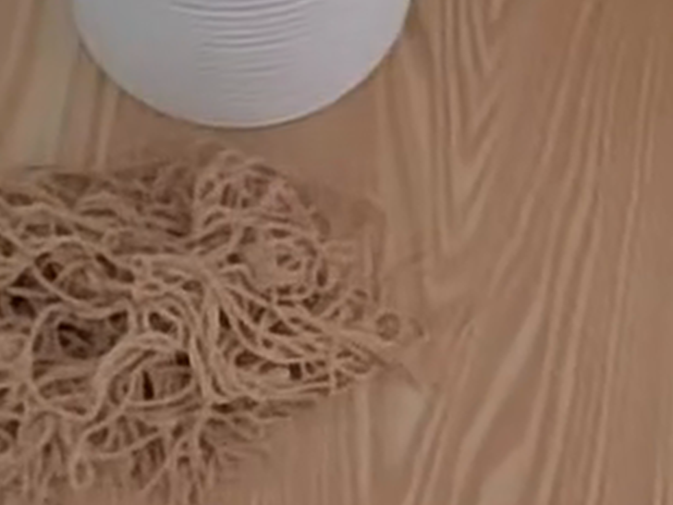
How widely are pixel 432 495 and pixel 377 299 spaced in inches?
3.53

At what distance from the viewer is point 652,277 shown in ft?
2.22

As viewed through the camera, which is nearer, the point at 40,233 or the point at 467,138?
the point at 40,233

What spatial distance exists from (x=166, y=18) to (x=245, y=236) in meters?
0.10

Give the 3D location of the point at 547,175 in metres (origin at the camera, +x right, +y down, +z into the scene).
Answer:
(0.098, -0.036, 0.694)

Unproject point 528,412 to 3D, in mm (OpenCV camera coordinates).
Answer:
(84, 70, 655)

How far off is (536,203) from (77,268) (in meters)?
0.21

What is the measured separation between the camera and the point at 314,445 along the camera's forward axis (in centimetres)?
64.5

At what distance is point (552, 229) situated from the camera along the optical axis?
685mm

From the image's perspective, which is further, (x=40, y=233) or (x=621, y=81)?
(x=621, y=81)

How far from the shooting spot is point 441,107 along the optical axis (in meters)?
0.70

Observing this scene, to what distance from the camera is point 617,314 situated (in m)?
0.67

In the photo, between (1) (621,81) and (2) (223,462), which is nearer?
(2) (223,462)

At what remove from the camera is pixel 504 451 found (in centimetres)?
64.9

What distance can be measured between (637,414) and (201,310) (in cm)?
20.1

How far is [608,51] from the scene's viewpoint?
2.341ft

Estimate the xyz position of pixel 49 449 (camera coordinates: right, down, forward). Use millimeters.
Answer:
(-121, 83, 621)

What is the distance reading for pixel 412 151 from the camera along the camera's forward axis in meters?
0.70

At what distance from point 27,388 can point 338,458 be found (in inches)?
5.48

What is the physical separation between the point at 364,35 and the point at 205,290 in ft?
0.47

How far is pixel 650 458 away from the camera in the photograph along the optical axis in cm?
65.0
